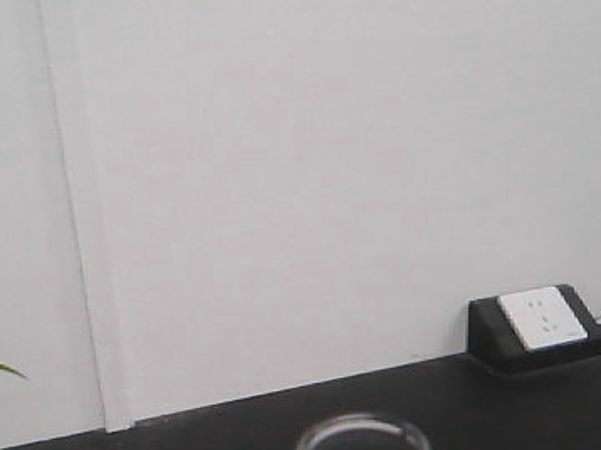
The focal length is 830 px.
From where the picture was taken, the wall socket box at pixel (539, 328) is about 40 in away.
